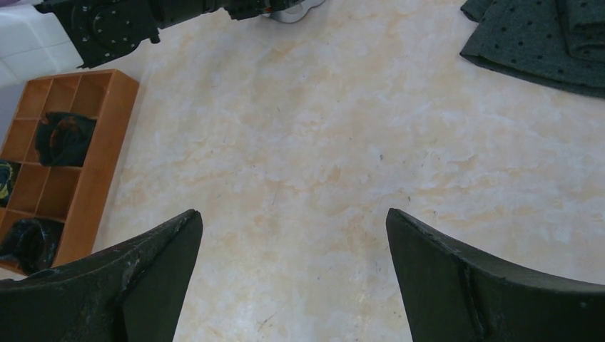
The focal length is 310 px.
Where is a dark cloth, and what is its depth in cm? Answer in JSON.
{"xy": [63, 135], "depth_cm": 49.8}
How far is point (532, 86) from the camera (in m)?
0.313
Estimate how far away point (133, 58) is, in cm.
57.9
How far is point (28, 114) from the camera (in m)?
0.593
